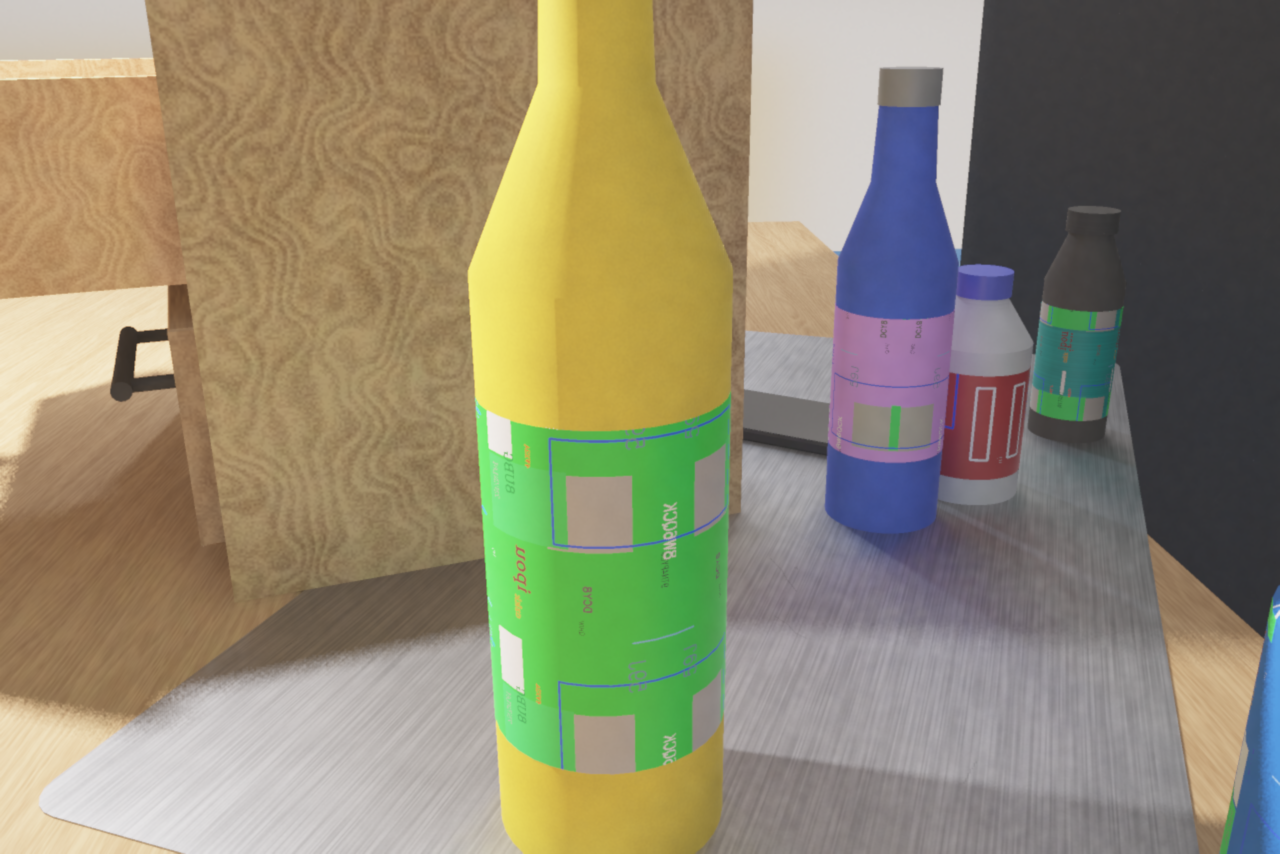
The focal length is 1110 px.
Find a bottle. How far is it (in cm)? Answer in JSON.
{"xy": [893, 323], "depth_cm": 54.5}
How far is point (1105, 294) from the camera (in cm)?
67.2
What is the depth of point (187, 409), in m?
0.51
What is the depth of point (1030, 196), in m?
1.29
